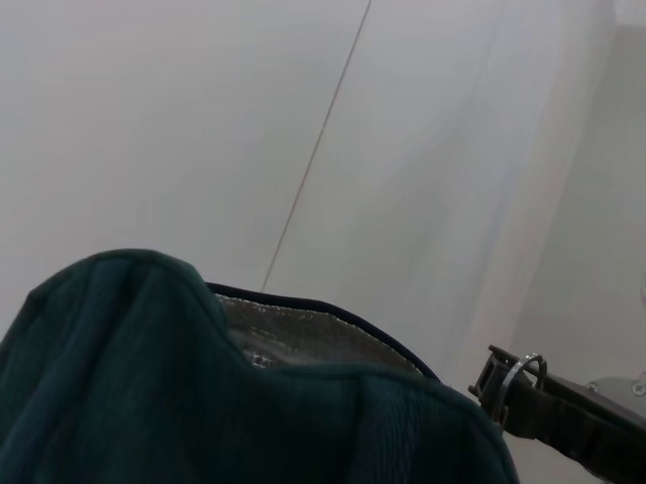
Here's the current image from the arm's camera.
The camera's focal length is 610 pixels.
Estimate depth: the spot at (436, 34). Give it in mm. 867
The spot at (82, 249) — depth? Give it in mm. 487
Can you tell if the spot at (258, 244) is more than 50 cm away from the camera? Yes
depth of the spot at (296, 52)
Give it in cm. 63.4
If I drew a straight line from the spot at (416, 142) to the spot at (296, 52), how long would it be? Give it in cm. 31.7
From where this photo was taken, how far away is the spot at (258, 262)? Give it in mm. 671
